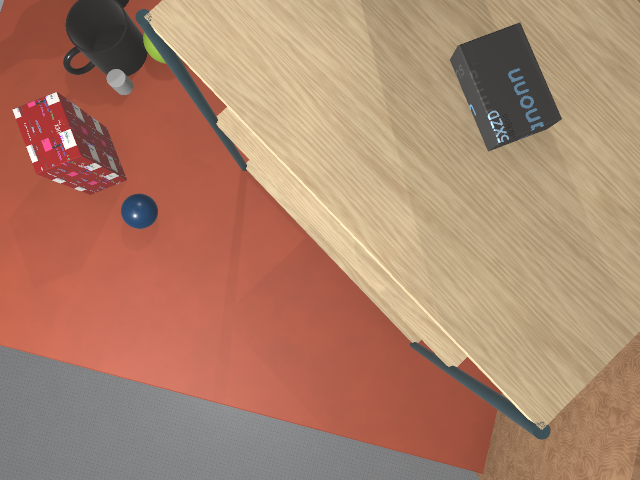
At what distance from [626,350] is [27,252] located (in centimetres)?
83.7

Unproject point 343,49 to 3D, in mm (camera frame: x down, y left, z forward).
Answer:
(-133, -16, 361)

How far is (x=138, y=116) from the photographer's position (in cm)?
84.4

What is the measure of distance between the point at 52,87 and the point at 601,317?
858 mm

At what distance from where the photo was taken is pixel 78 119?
0.72 metres

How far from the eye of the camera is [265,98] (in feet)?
1.18

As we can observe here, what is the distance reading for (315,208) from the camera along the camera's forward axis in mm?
584

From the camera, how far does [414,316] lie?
574mm

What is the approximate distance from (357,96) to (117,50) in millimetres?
559

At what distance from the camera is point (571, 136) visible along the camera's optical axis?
35.5cm

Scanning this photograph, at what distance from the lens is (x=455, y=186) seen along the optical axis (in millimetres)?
353

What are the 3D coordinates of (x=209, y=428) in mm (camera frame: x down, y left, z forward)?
(598, 350, 1643)

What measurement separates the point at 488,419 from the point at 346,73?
2.099ft

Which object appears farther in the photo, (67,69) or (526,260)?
(67,69)

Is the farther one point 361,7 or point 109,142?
point 109,142

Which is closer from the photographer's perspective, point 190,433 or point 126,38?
point 126,38

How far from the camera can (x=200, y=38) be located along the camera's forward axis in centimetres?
36.2

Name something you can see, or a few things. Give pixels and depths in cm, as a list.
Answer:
- cylinder (120, 82): 81.3 cm
- box (504, 86): 33.4 cm
